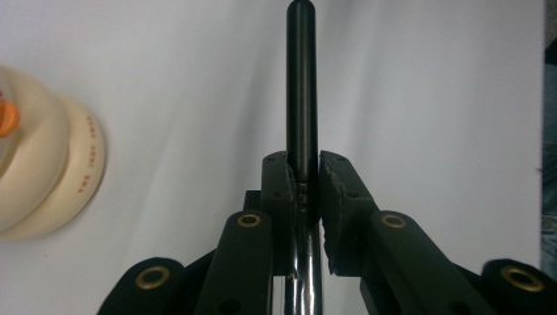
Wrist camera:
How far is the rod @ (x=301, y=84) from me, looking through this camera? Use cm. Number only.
9.1
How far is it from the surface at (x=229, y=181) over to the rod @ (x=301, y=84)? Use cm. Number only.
11.9
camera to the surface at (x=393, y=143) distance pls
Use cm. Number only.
19.1
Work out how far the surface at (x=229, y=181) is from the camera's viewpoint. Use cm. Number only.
19.5
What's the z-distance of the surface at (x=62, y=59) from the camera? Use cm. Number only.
23.4
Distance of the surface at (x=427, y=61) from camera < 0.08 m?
nope
